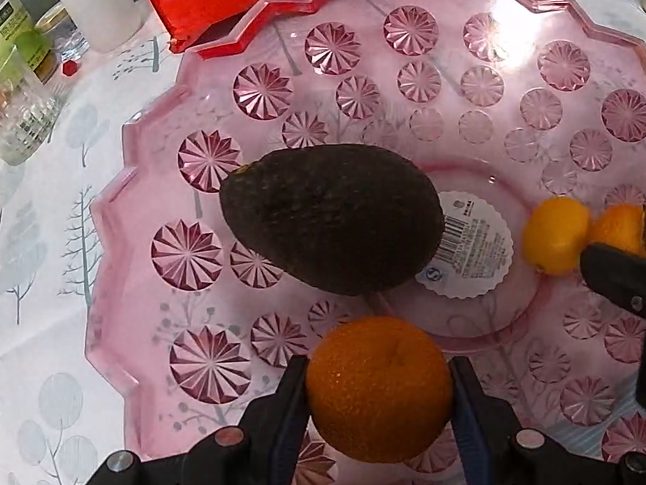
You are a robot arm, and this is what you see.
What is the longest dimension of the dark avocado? roughly 8.0 centimetres
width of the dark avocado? roughly 5.1 centimetres
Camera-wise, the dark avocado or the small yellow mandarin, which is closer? the dark avocado
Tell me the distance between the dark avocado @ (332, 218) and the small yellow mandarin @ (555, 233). roughly 9.0 centimetres
